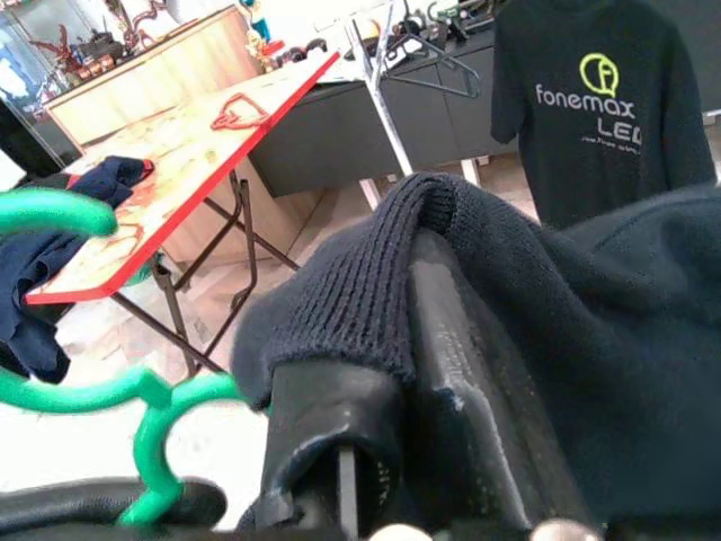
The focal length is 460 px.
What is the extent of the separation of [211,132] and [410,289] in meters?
1.008

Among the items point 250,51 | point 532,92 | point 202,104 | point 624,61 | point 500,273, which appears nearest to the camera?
point 500,273

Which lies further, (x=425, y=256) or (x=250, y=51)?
(x=250, y=51)

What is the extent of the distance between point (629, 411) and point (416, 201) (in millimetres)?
71

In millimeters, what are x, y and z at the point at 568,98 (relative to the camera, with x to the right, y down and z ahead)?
(364, -295, 798)

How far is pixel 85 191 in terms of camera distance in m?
0.809

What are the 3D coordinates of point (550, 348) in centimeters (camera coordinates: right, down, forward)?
(4.1, 1.8, 9.8)

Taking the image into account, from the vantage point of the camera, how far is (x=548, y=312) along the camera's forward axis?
9.6 cm

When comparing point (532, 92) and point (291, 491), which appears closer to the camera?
point (291, 491)

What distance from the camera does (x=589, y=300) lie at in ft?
0.345

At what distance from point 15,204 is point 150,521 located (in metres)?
0.094

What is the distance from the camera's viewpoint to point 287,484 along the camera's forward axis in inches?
2.53

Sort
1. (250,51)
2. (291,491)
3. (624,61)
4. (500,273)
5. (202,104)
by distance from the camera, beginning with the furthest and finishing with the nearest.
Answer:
(250,51), (202,104), (624,61), (500,273), (291,491)

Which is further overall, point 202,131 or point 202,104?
point 202,104

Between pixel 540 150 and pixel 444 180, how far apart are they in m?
0.920

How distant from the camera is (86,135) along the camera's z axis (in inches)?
57.97

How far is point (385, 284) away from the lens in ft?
0.213

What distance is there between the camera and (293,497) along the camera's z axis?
6.4 centimetres

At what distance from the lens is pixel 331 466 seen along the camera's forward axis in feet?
0.214

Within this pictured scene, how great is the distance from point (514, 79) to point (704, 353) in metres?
0.868

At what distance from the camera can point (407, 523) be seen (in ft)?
0.227

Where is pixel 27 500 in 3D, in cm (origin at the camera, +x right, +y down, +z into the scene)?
(-9.3, 6.5, 12.8)

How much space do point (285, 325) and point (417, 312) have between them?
0.062ft
